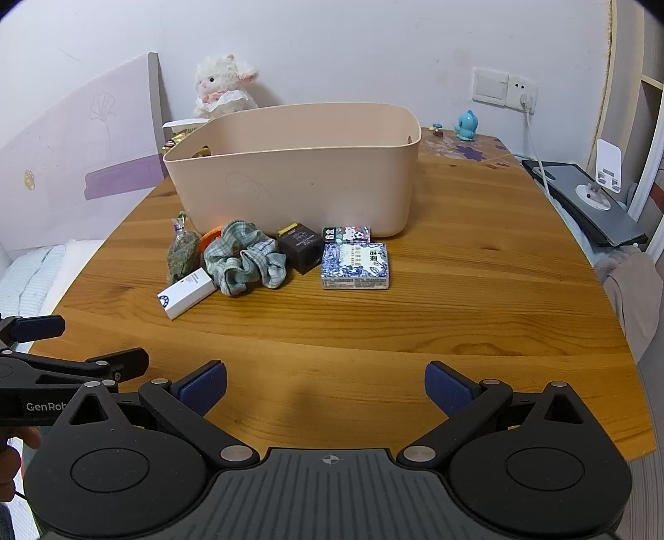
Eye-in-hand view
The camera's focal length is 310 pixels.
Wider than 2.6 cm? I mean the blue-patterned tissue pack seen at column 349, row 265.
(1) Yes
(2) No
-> (1) Yes
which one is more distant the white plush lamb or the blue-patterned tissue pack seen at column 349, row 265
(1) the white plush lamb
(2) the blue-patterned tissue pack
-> (1) the white plush lamb
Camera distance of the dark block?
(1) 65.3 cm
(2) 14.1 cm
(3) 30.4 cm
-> (3) 30.4 cm
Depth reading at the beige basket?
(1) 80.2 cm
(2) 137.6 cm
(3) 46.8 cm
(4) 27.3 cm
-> (4) 27.3 cm
